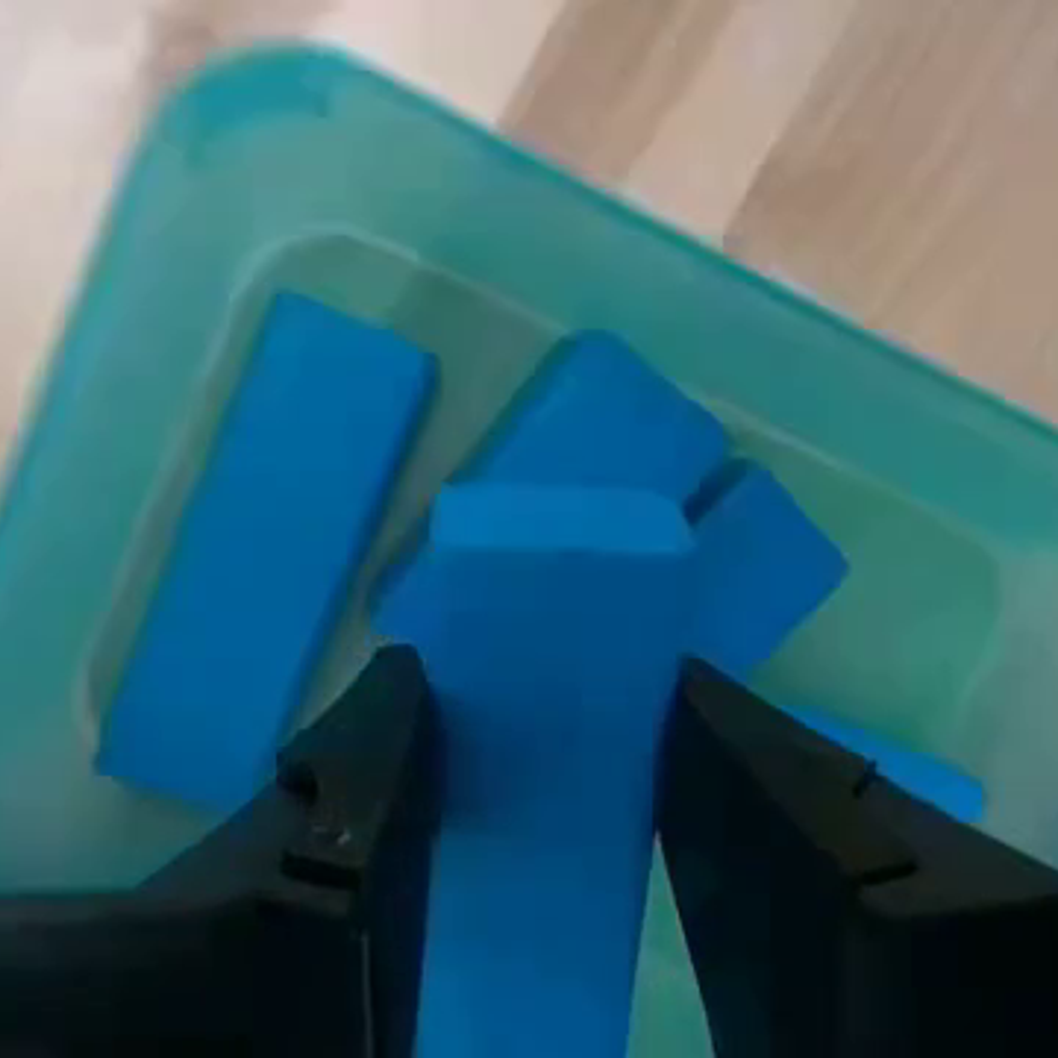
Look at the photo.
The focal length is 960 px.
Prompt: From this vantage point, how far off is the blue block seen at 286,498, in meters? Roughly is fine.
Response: About 0.16 m.

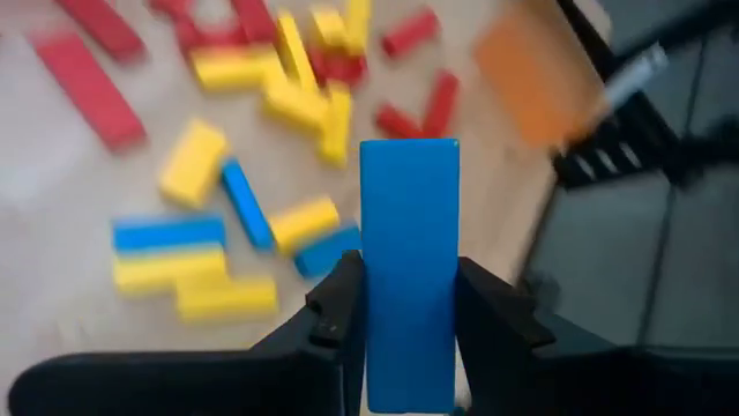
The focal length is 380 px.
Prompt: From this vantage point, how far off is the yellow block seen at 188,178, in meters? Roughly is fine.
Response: About 0.29 m.

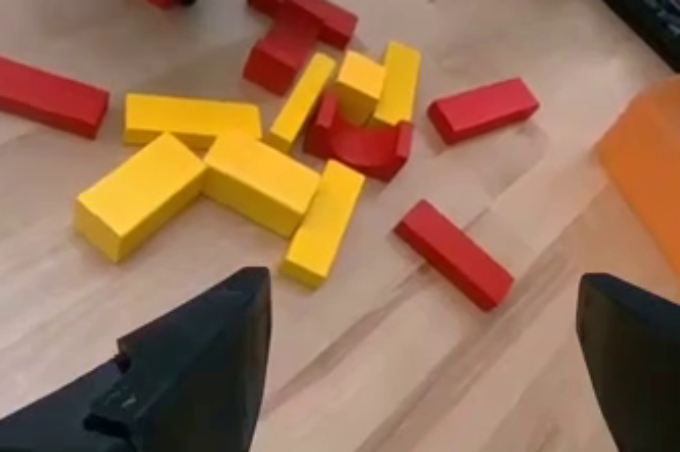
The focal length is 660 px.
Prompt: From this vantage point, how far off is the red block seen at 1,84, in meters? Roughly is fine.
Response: About 0.34 m.

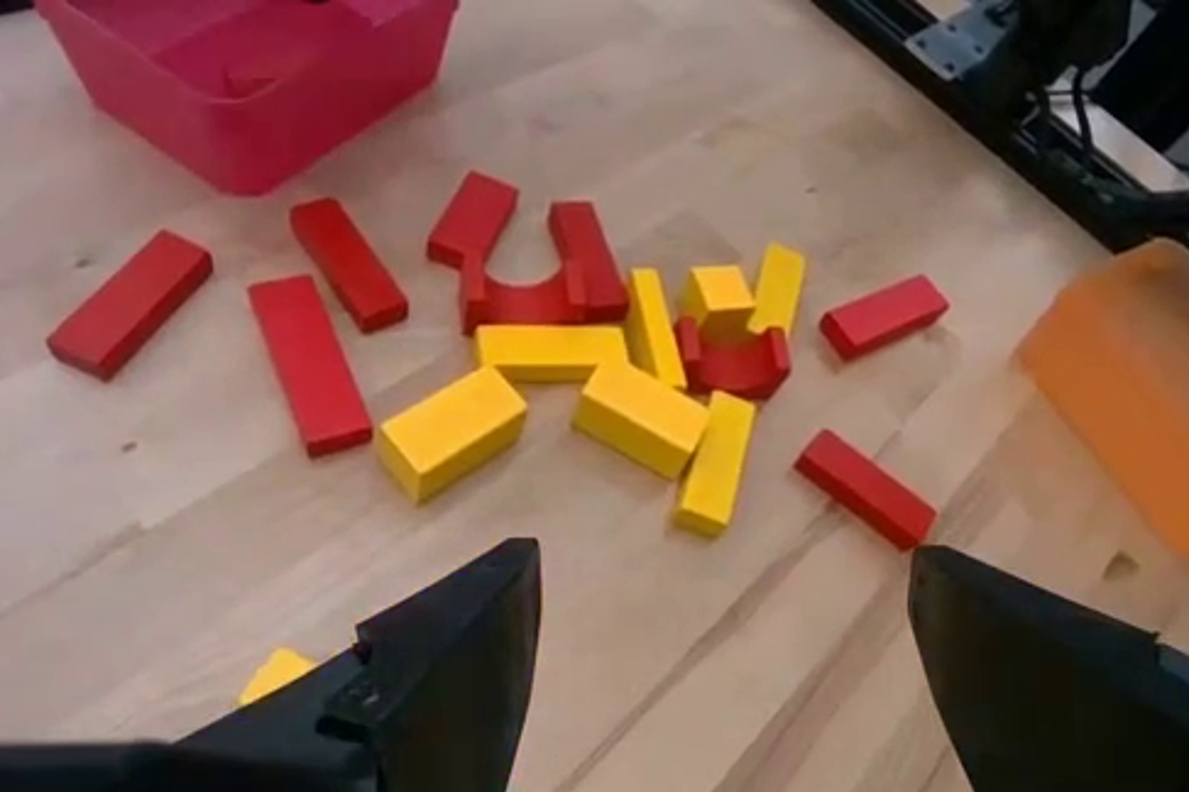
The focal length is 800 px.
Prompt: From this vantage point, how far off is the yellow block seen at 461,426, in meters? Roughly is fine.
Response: About 0.35 m.

